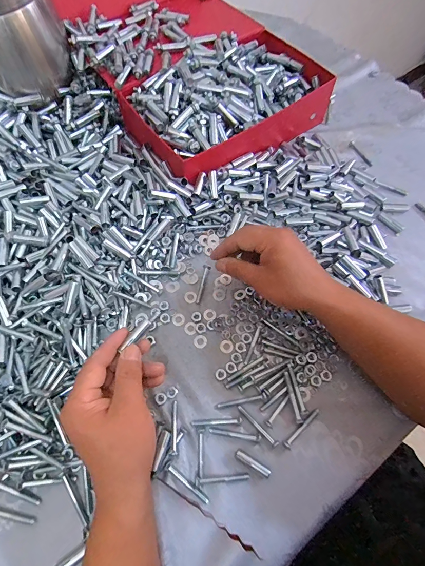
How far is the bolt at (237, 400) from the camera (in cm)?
35.7
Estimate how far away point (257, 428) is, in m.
0.343
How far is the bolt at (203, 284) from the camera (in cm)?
42.0
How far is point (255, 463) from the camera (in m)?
0.327
